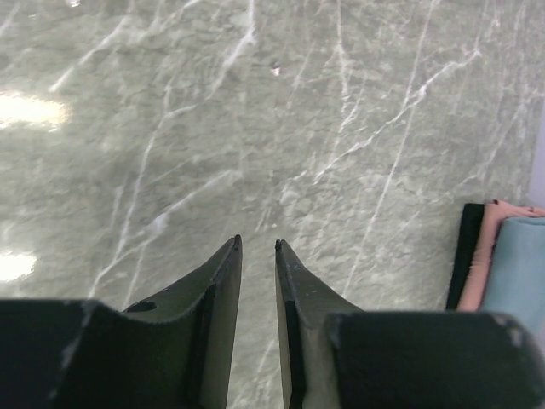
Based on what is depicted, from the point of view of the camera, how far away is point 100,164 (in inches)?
10.58

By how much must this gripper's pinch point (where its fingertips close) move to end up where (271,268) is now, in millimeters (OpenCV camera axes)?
(6, 51, 220)

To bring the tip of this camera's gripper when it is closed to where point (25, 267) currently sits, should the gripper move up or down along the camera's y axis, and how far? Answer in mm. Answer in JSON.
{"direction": "down", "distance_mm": 29}

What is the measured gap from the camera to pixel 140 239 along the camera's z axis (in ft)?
0.962

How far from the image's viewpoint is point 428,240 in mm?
511

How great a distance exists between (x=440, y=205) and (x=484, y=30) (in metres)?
0.274

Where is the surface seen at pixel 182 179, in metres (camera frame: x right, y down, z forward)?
(-0.081, -0.025, 0.305)

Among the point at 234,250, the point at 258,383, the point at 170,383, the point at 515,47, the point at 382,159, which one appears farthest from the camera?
the point at 515,47

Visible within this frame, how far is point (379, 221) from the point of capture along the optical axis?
17.60 inches

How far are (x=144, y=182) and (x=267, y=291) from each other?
17.8cm

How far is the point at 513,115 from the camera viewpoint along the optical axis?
0.585 m

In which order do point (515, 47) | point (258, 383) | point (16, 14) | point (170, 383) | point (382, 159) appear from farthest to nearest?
point (515, 47), point (382, 159), point (258, 383), point (16, 14), point (170, 383)

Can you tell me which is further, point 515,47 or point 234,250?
point 515,47

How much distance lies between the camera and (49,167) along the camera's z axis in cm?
25.1

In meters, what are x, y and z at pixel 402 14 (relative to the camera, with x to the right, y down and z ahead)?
(0.164, -0.240, 0.411)

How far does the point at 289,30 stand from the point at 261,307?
0.294 meters

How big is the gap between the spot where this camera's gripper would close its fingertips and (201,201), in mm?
180

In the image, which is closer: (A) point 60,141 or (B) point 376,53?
(A) point 60,141

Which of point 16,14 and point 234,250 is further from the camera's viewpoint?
point 16,14

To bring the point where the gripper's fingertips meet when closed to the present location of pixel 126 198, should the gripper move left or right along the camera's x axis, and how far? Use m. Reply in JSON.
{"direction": "left", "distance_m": 0.117}

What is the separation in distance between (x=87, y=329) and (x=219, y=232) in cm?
29.8

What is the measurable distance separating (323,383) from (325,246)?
0.366 m

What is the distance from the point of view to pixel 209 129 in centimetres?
31.0

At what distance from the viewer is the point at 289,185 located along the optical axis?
1.196 ft

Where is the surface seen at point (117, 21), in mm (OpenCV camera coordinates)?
(-121, -145, 259)

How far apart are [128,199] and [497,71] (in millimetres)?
594

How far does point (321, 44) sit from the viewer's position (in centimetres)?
35.8
